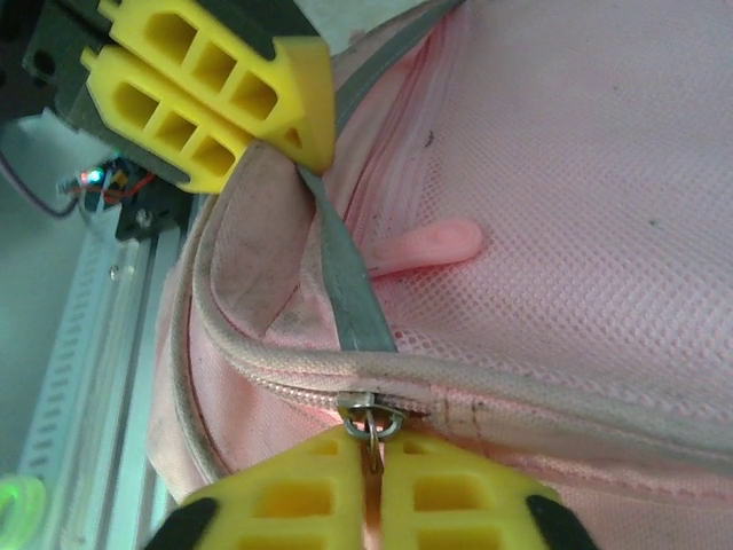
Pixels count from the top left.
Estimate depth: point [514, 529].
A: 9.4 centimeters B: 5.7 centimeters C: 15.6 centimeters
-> B
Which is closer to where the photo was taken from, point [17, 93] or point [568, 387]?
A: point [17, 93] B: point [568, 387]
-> B
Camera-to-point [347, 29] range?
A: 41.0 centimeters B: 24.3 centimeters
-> A
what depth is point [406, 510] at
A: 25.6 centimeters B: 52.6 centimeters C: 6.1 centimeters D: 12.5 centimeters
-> C
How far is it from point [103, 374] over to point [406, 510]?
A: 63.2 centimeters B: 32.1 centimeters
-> B
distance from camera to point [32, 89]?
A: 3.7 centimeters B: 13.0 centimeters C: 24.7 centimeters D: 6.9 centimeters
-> B
